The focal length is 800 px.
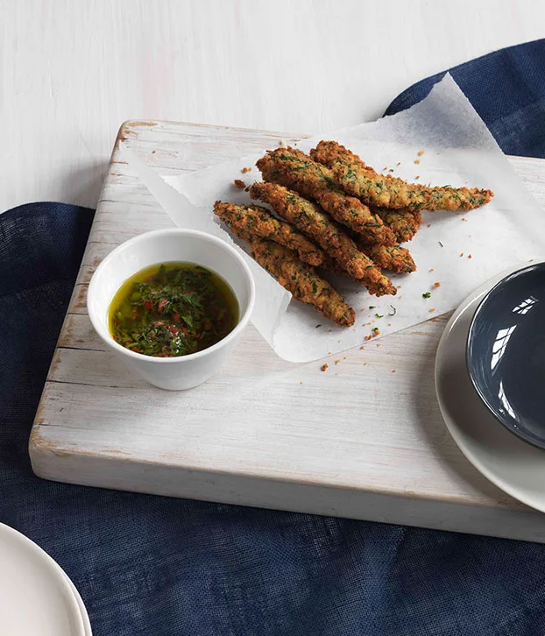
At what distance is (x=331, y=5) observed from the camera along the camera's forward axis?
3.18 meters

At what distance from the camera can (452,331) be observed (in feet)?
6.53

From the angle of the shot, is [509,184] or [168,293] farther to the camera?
[509,184]

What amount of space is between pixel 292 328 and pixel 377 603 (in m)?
0.69

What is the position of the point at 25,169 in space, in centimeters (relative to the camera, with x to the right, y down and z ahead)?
(-81, -49, 264)

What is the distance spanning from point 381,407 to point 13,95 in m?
1.81

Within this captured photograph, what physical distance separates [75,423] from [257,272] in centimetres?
57

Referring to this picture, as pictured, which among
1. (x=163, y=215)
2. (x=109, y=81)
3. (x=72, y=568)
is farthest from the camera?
(x=109, y=81)

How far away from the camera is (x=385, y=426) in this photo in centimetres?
188

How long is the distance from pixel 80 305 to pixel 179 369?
42 cm

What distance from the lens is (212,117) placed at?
2810mm

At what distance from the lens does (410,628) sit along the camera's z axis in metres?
1.83

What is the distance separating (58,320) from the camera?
2207 millimetres

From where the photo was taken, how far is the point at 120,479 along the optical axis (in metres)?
1.90

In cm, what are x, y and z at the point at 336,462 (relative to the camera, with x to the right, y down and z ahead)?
(14, 33, 183)

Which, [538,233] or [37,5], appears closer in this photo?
[538,233]

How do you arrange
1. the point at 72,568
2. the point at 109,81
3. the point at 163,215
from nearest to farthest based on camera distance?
the point at 72,568 → the point at 163,215 → the point at 109,81

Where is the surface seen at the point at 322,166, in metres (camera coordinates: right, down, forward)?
(0.14, -0.41, 2.16)

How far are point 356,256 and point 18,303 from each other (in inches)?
36.8

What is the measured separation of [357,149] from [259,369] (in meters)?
0.80

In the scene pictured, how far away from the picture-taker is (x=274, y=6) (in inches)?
124

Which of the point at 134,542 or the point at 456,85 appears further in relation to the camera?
the point at 456,85

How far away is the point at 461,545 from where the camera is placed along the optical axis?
76.4 inches
